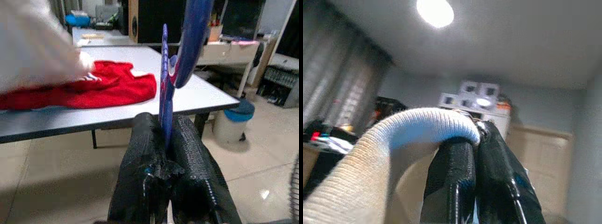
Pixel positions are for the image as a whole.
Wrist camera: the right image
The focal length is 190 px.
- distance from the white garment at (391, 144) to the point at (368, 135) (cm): 1
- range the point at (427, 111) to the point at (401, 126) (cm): 1
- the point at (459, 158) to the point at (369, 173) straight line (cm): 3
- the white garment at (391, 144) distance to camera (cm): 7
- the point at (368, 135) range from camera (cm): 7
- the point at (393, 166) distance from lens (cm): 7
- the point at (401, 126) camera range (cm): 7
